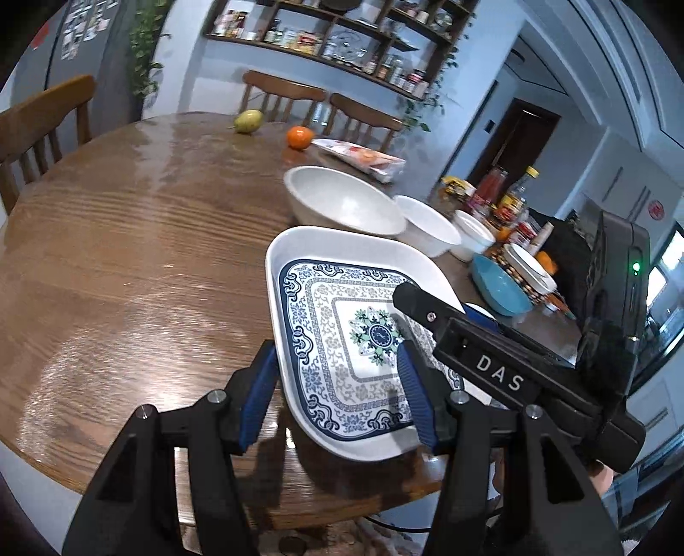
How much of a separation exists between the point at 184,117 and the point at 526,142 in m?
3.665

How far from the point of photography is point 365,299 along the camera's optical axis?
0.590ft

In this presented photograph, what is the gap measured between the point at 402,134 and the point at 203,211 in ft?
5.172

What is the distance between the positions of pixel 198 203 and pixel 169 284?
12.8 cm

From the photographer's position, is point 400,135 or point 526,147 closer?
point 400,135

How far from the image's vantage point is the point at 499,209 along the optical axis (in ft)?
2.140

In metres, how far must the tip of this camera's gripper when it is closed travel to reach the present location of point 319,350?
0.017

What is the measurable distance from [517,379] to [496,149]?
4076mm

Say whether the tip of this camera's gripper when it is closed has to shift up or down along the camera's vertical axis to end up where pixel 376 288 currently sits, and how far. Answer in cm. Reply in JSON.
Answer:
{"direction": "up", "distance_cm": 2.8}

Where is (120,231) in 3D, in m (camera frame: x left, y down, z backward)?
(0.216, -0.047, -0.183)

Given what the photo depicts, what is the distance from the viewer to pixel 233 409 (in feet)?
0.239

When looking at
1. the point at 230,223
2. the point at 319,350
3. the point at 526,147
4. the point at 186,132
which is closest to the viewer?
the point at 319,350

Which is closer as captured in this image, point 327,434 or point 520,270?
point 327,434

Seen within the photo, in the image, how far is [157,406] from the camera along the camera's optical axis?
11.1cm

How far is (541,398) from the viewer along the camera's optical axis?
0.069 m

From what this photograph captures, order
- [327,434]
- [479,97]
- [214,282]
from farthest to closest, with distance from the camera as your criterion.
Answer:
[479,97] → [214,282] → [327,434]

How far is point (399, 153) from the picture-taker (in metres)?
1.567

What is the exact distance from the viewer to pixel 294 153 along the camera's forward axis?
50.3cm

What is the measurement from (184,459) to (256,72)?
1.432 m

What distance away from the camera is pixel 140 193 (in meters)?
0.231

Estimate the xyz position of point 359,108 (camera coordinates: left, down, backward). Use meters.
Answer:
(-0.085, -0.900, -1.167)

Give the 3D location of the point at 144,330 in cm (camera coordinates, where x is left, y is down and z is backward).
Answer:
(13.6, 3.5, -13.9)

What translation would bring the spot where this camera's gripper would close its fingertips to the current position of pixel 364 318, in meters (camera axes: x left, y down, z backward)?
(-0.014, -0.010, -0.038)

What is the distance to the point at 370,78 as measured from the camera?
1.090 metres

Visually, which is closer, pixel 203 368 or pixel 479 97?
pixel 203 368

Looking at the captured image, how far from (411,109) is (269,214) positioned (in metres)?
1.460

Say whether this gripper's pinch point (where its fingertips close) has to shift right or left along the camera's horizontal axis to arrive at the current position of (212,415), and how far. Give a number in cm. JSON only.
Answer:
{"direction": "left", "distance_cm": 4.0}
